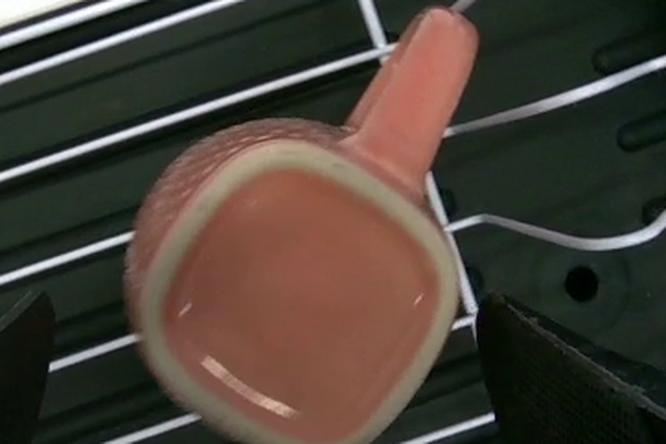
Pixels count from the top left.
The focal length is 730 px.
> If someone looked at this image through the back of the sheet, on which side of the cup would they see the handle, right or left?
Left
> With zero at the image's left edge, would a horizontal ruler reading at the cup exceed one at the handle?
No
> Turn the image upside down: which of the handle or the cup would now appear lower?
The handle
